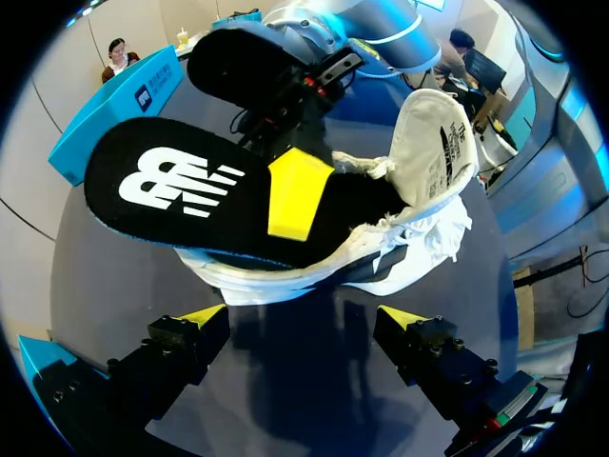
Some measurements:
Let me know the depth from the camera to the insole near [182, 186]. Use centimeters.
approx. 6.9 centimeters
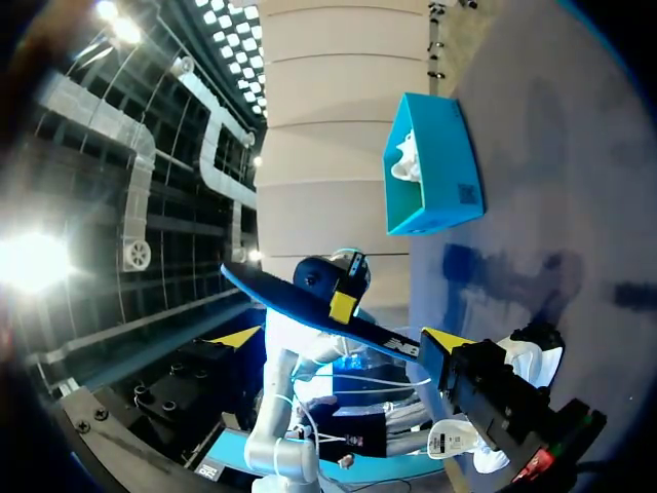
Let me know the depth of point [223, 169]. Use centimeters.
approx. 466.8 centimeters
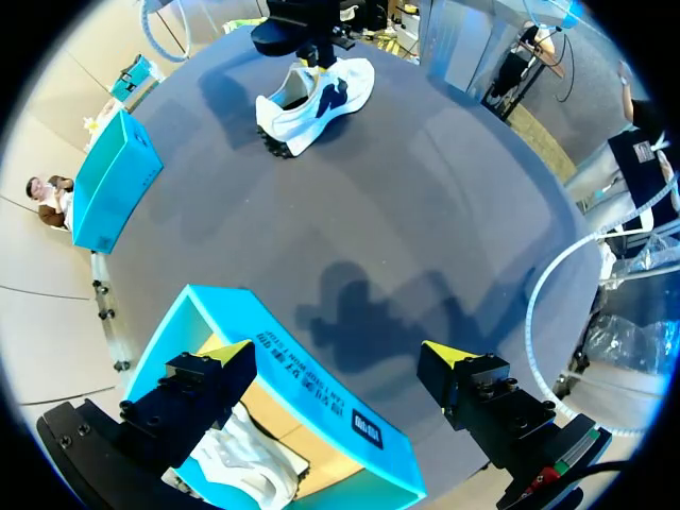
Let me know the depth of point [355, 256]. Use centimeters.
approx. 32.9 centimeters
